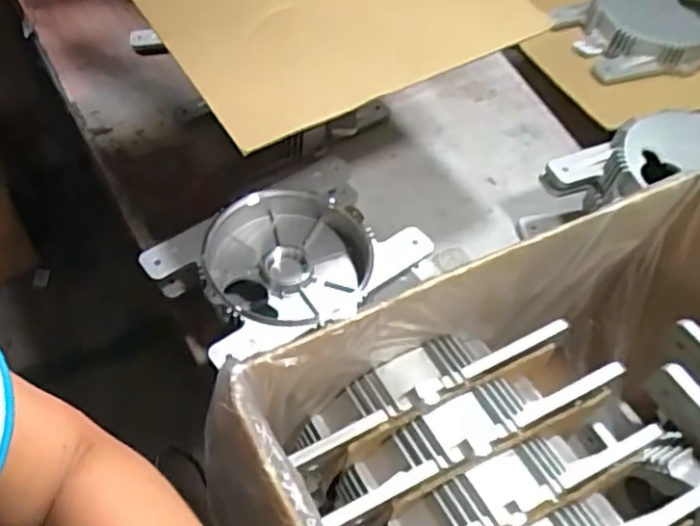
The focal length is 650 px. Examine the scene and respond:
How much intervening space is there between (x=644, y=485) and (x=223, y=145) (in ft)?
2.152

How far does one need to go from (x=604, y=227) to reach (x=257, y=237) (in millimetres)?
388

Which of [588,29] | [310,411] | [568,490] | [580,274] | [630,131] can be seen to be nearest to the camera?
[568,490]

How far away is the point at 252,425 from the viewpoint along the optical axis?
379 mm

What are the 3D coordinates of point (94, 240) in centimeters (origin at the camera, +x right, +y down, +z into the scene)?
(-73.5, -6.6, 179.7)

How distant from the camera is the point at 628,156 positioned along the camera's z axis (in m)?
0.778

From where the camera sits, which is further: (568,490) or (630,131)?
(630,131)

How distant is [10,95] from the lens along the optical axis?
158.9 centimetres

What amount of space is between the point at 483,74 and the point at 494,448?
72.5 cm

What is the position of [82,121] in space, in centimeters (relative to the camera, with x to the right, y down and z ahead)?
(-38.5, -20.3, 89.9)

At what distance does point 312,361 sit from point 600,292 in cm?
33.0

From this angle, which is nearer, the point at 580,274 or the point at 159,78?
the point at 580,274

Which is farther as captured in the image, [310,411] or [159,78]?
[159,78]

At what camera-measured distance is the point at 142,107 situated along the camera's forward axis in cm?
92.4

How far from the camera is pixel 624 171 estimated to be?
75.8cm

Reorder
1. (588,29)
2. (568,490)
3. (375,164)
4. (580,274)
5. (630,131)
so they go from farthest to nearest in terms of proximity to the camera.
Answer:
(588,29)
(375,164)
(630,131)
(580,274)
(568,490)

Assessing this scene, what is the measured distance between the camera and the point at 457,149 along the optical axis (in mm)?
953

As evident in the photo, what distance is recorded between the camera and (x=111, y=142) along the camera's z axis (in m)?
0.876

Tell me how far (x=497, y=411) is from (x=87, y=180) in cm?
152.1

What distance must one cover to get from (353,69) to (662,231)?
43.9cm

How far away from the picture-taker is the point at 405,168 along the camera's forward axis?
0.928 m

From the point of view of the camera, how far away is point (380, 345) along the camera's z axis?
0.477 m

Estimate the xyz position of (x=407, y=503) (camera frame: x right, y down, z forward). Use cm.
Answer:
(3.9, 16.7, 45.5)
